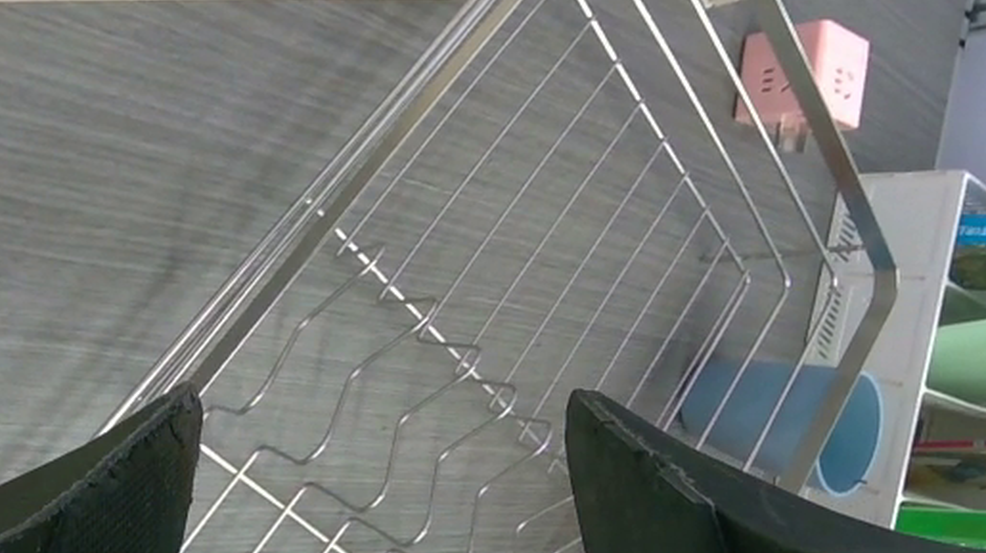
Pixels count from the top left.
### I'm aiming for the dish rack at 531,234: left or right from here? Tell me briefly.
Looks like right.

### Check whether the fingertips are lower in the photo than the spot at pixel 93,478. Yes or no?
No.

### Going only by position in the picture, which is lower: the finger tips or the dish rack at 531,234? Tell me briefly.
In the picture, the finger tips appear lower than the dish rack at 531,234.

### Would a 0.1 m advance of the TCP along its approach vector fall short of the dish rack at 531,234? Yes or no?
yes

